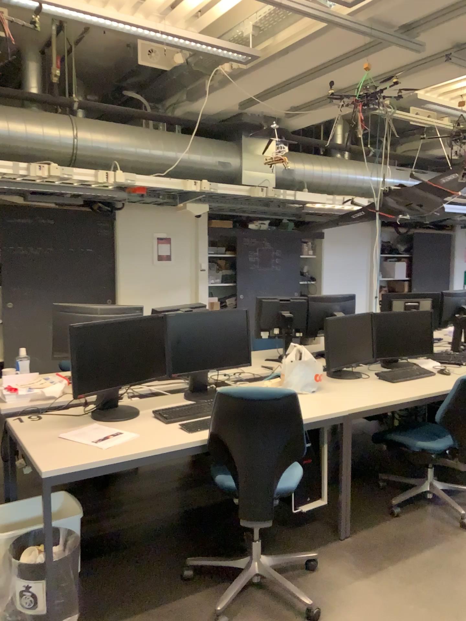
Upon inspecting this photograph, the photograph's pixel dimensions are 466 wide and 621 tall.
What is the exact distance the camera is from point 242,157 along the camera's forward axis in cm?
482

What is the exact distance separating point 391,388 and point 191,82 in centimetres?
276

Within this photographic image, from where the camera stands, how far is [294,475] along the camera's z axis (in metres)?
2.44

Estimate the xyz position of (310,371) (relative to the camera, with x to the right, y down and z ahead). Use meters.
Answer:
(0.49, 0.40, 3.28)

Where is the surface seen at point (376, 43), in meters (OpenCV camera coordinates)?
(0.84, -1.57, 3.06)

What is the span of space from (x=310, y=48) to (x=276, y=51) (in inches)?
11.4

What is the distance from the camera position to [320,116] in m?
4.67

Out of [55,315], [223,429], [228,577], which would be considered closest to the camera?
[223,429]

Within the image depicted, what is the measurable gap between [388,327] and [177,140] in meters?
2.33

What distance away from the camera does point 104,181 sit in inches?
169

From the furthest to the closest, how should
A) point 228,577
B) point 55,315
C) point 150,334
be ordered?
point 55,315, point 150,334, point 228,577

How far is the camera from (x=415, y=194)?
4.45 meters

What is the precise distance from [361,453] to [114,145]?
123 inches

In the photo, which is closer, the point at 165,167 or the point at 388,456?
the point at 388,456

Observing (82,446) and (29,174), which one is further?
(29,174)

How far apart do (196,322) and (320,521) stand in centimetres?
137

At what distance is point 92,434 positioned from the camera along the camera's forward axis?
2367 mm

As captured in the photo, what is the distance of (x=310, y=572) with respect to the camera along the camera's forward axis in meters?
2.52

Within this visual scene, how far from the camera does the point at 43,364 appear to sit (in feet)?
12.0

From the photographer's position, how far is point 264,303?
4293mm

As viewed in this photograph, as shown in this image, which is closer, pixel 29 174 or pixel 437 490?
pixel 437 490

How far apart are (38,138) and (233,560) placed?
3.19 metres

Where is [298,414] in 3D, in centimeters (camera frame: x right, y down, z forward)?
(28, 46, 225)
